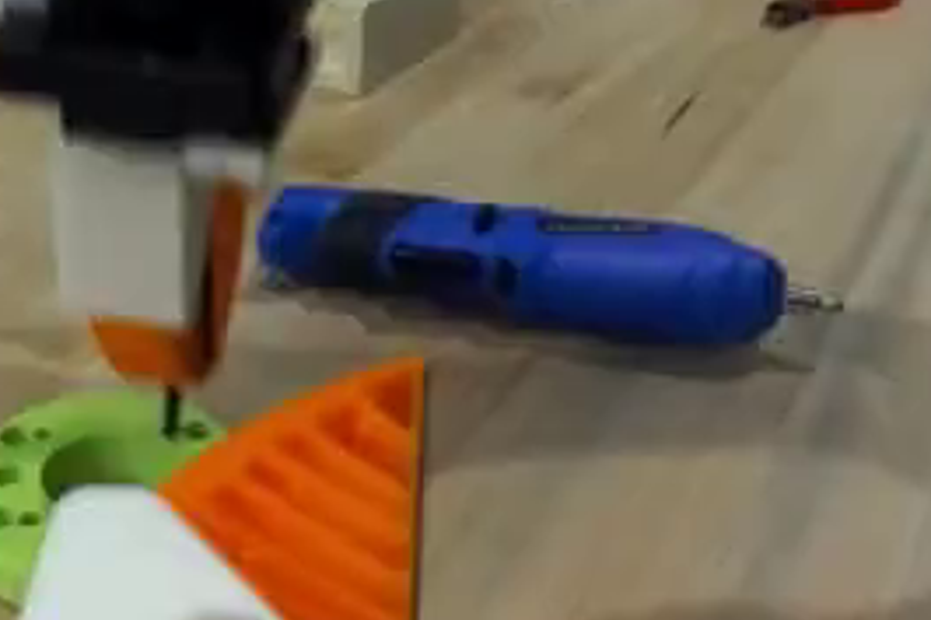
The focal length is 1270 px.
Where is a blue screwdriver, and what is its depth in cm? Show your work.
Position in the image: (631, 281)
Edge pixels: (544, 326), (556, 214)
Size in pixels = sqrt((556 - 544)^2 + (326 - 214)^2) = 113 px
True size ≈ 4.3 cm
Depth = focal length * true size / size in pixels = 1270 * 4.3 / 113 = 48.3 cm
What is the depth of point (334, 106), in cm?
66.7
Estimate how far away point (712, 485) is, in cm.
43.4
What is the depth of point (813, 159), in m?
0.649
